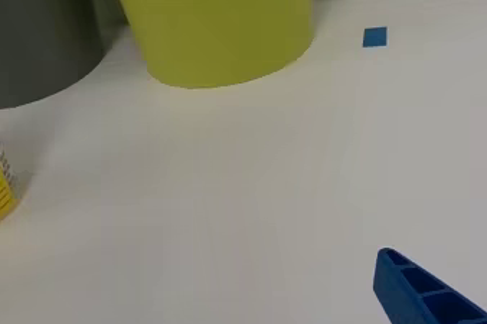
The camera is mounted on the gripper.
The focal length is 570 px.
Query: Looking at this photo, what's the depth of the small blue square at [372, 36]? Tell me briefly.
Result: Estimated at 0.485 m.
